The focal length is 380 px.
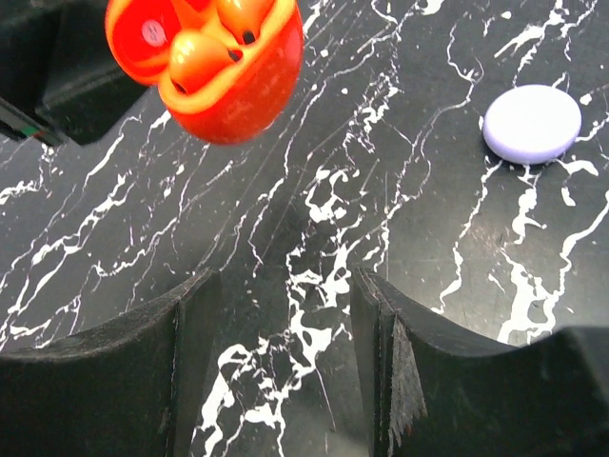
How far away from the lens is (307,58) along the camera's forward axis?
31.4 centimetres

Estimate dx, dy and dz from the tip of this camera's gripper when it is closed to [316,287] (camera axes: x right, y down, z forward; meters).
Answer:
(0.015, 0.017, 0.082)

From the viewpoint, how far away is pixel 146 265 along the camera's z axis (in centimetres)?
28.1

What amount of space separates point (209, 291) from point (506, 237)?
0.17 metres

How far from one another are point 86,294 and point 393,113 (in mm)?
269

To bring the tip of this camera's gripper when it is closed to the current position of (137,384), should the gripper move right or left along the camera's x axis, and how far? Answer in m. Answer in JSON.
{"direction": "left", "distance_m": 0.023}

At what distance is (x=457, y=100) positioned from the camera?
25.2 cm

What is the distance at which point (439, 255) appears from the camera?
0.22 metres

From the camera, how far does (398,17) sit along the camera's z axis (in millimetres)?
300

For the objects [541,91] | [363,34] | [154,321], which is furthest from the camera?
[363,34]

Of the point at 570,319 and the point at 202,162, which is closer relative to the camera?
the point at 570,319

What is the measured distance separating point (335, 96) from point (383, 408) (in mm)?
243

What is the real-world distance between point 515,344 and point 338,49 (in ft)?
0.83

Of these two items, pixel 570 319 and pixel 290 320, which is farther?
pixel 290 320

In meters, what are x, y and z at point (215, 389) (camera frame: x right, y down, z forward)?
(-0.055, 0.096, 0.226)

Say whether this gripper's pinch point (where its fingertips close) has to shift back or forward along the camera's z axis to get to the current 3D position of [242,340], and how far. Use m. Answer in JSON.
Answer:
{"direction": "forward", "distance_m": 0.084}

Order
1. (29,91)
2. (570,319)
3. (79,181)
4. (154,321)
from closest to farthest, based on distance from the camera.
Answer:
1. (154,321)
2. (29,91)
3. (570,319)
4. (79,181)

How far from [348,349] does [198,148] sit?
205 millimetres

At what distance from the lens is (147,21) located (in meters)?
0.10

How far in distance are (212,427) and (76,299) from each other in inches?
6.17

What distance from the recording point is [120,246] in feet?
0.98

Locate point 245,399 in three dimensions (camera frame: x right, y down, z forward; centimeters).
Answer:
(-3.5, 9.8, 21.8)

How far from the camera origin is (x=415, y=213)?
23.0 cm

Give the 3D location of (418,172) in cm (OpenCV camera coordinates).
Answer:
(7.3, -3.8, 24.0)

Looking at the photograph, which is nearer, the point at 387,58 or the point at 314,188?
the point at 314,188

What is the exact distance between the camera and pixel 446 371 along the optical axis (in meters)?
0.06

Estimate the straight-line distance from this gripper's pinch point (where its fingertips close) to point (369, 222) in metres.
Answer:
0.10
